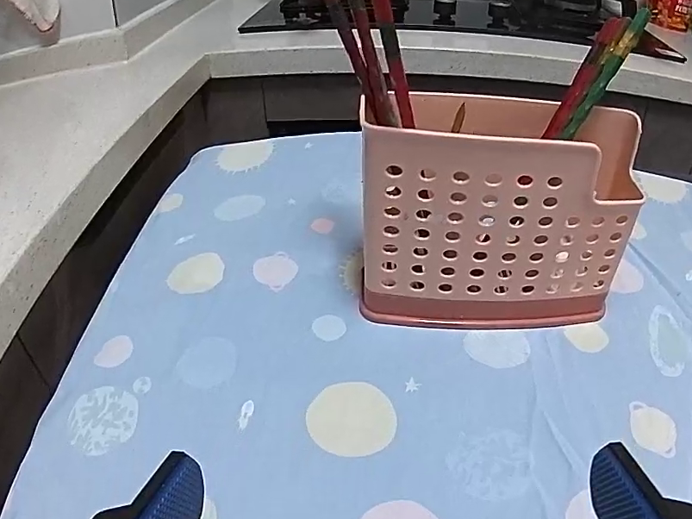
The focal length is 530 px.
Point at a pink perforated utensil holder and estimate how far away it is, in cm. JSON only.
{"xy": [489, 226], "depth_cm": 31.6}
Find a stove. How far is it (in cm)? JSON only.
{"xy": [532, 9], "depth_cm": 86.8}
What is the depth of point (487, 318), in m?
0.370
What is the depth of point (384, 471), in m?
0.286
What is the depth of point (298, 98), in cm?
73.7
